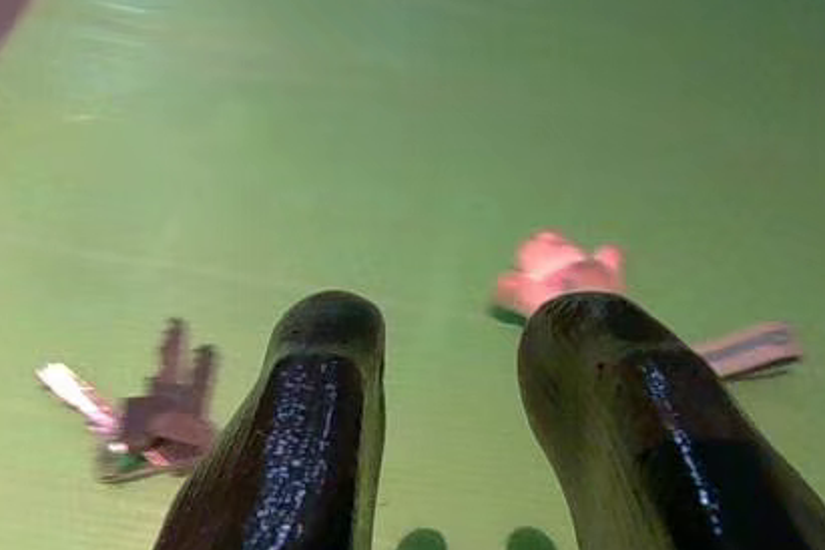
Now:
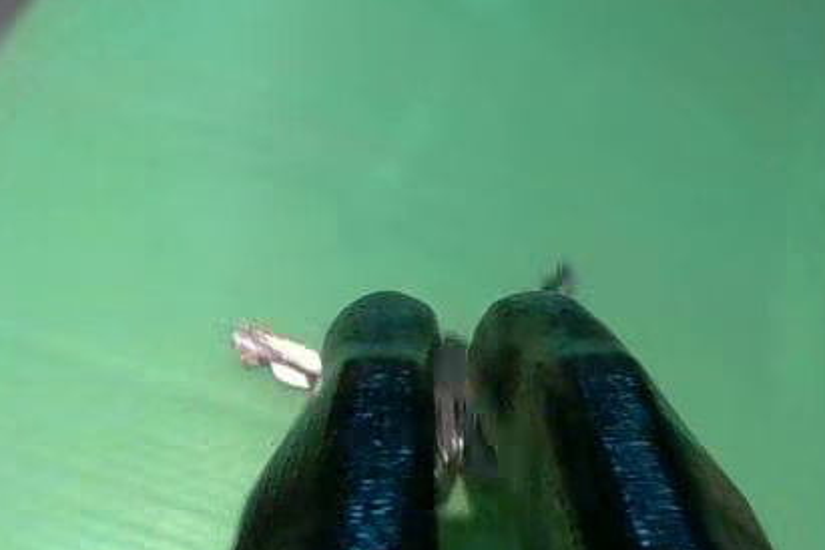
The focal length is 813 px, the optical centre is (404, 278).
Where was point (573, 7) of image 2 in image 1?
[261, 108]
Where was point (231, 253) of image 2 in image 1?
[20, 300]
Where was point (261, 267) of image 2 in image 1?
[40, 306]
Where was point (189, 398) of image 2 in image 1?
out of view
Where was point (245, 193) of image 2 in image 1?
[30, 263]
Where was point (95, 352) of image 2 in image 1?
out of view
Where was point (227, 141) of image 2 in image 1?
[18, 232]
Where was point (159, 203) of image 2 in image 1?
out of view
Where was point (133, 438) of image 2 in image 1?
out of view
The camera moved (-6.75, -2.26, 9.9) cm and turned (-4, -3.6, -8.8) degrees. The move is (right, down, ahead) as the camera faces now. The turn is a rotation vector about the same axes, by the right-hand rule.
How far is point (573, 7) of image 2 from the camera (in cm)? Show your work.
Same point in image 1: (261, 108)
Lens distortion: small
With the camera's turn undone = (261, 108) rotated by (4, 3.6, 8.8) degrees = (343, 33)
Disparity in x = 343 − 573 = -230 px
Pixels from centre = 343 − 404 = -61 px
Depth = (focal length × move right − pixels from centre × move ahead) ÷ disparity = (813 × (-6.75) − (-61) × 9.9) ÷ (-230) = (-5487.75 − (-603.9)) ÷ (-230) = -4883.85 ÷ (-230) = 21.2 cm
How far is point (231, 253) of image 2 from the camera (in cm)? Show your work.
Same point in image 1: (20, 300)
Lens distortion: small
With the camera's turn undone = (20, 300) rotated by (4, 3.6, 8.8) degrees = (85, 190)
Disparity in x = 85 − 231 = -146 px
Pixels from centre = 85 − 404 = -319 px
Depth = (focal length × move right − pixels from centre × move ahead) ÷ disparity = (813 × (-6.75) − (-319) × 9.9) ÷ (-146) = (-5487.75 − (-3158.1)) ÷ (-146) = -2329.65 ÷ (-146) = 16.0 cm
